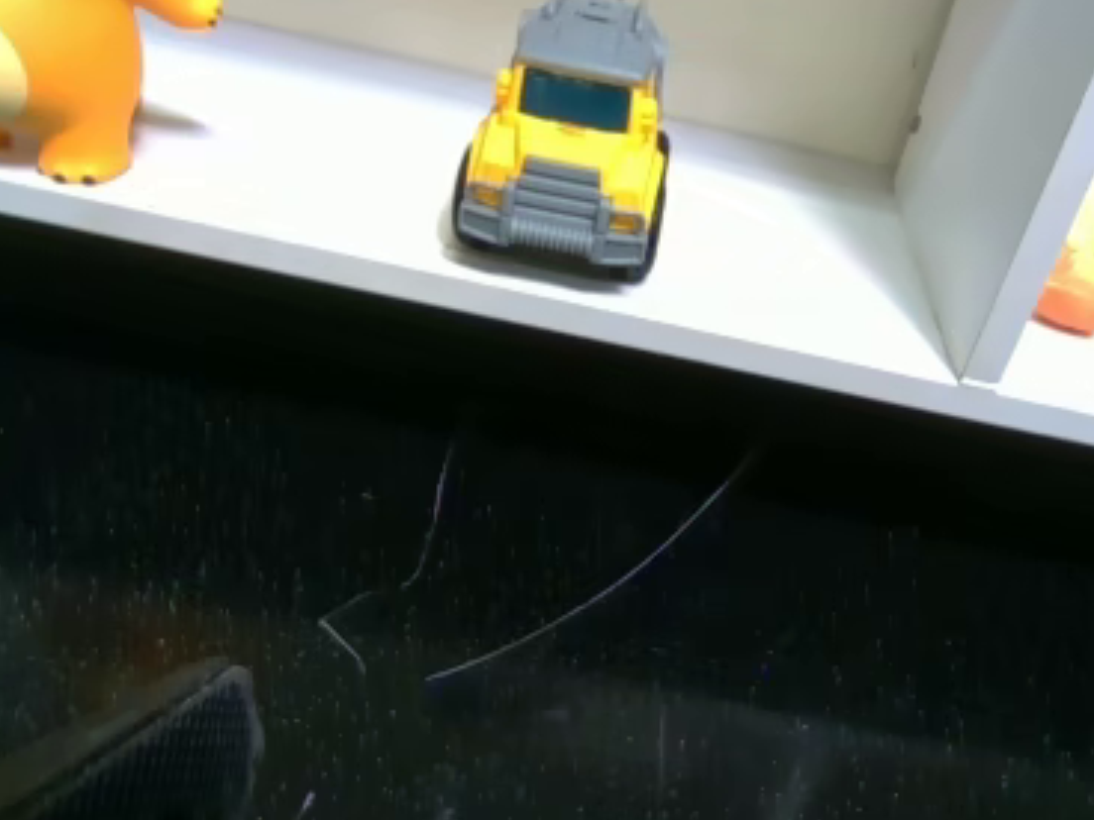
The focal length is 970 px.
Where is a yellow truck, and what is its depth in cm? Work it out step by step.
Location: (566, 158)
Endpoints: (491, 110), (668, 149)
Size in pixels = √((668 − 491)² + (149 − 110)²) = 181 px
Physical size ≈ 5.4 cm
Distance = focal length × physical size / size in pixels = 970 × 5.4 / 181 = 28.9 cm
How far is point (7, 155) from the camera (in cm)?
29.1
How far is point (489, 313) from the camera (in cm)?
29.7
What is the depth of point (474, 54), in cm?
44.4
